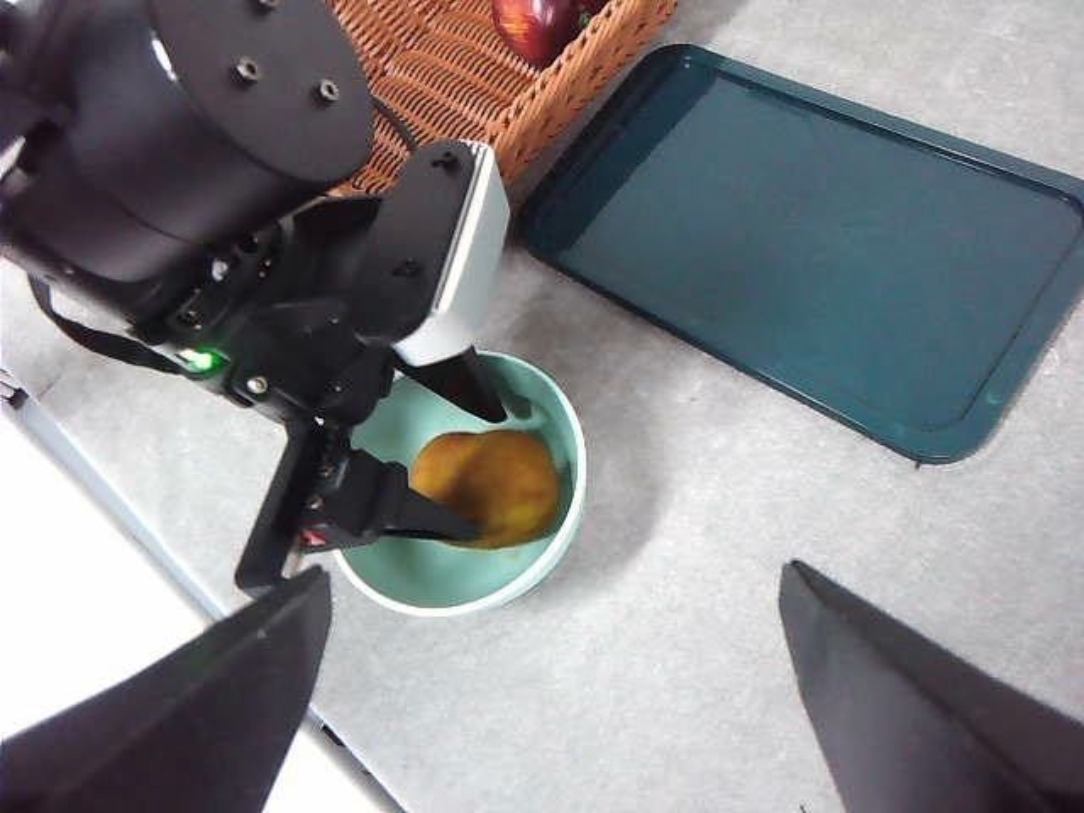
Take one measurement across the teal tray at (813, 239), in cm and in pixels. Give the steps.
True size: about 27.0 cm
Edges: (600, 112), (1047, 346)
Size in pixels = sqrt((1047 - 600)^2 + (346 - 112)^2) = 505 px
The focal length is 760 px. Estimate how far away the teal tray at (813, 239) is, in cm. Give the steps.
Depth = focal length * true size / size in pixels = 760 * 27.0 / 505 = 40.6 cm
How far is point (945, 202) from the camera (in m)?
0.38
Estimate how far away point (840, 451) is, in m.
0.35
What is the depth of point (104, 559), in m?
0.42
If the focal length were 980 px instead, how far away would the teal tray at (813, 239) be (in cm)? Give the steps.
Depth = focal length * true size / size in pixels = 980 * 27.0 / 505 = 52.4 cm
